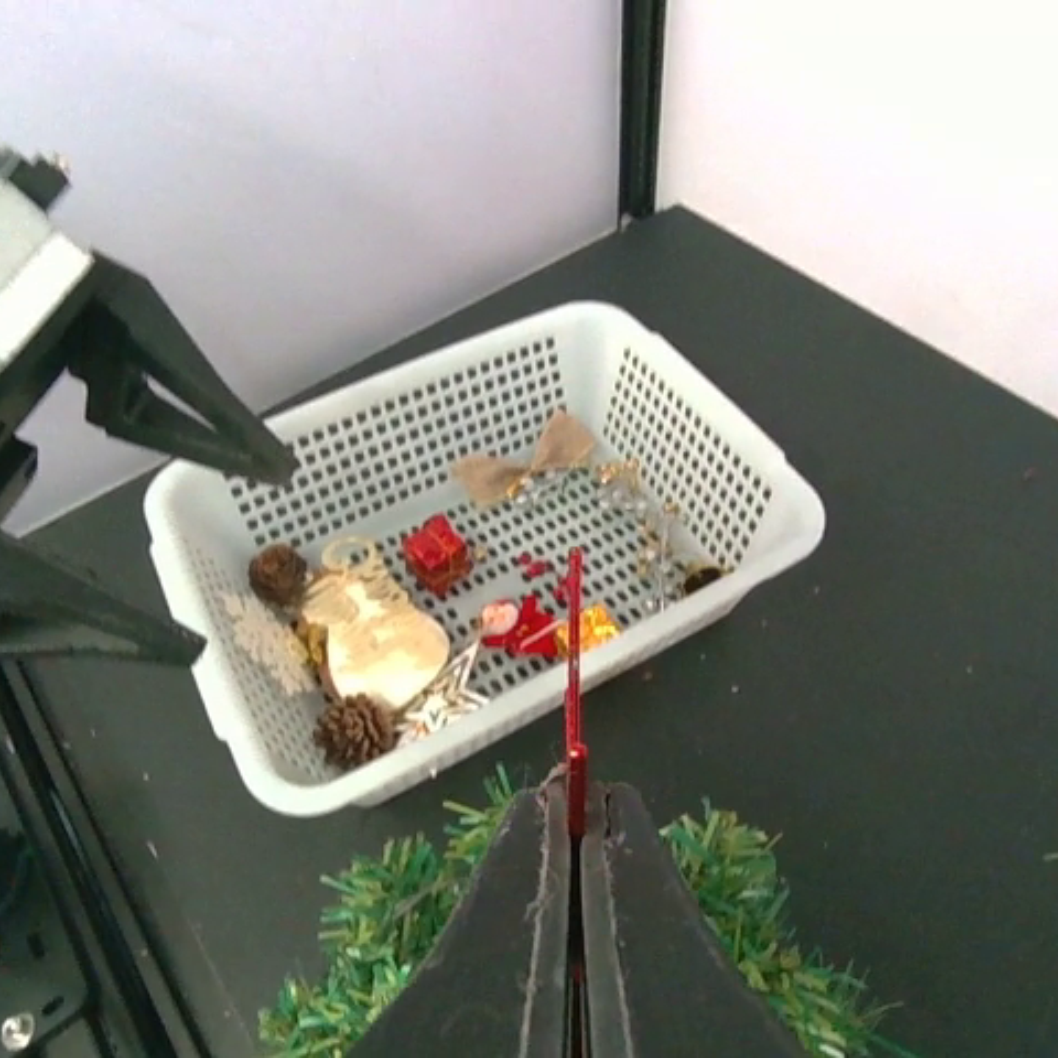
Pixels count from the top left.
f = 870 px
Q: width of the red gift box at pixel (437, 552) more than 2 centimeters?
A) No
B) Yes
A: B)
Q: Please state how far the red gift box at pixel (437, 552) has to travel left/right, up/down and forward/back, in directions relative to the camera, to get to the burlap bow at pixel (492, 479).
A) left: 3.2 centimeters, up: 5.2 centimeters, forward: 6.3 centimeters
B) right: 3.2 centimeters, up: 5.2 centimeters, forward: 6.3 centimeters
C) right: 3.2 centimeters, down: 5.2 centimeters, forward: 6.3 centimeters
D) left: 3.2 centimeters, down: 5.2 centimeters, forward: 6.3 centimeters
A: B)
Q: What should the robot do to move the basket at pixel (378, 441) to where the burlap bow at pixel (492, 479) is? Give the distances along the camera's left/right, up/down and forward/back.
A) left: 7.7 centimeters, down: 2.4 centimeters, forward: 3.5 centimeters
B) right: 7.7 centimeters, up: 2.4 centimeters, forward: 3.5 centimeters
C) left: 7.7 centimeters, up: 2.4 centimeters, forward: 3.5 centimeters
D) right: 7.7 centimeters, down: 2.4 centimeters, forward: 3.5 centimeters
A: D)
